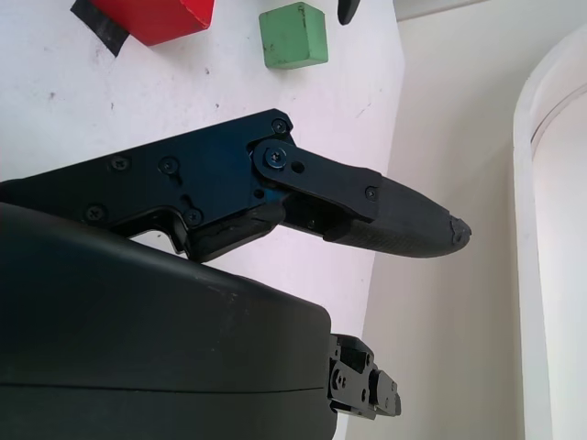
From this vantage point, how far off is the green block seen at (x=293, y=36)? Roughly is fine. From the viewpoint of this photo, the green block seen at (x=293, y=36) is 33 cm away.
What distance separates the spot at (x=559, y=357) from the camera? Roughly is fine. Seen from the camera, the spot at (x=559, y=357) lies at a depth of 75 cm.
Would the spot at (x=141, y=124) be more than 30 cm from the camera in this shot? no
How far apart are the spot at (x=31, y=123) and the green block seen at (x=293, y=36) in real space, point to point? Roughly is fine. The spot at (x=31, y=123) and the green block seen at (x=293, y=36) are 24 cm apart.
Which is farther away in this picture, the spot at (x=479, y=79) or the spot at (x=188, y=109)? Of the spot at (x=479, y=79) and the spot at (x=188, y=109), the one farther from the camera is the spot at (x=479, y=79).
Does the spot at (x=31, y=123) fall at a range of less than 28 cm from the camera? yes
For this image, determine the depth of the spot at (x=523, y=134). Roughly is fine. Looking through the camera, the spot at (x=523, y=134) is about 84 cm away.
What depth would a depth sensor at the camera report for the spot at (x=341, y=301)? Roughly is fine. From the viewpoint of this photo, the spot at (x=341, y=301) is 55 cm away.
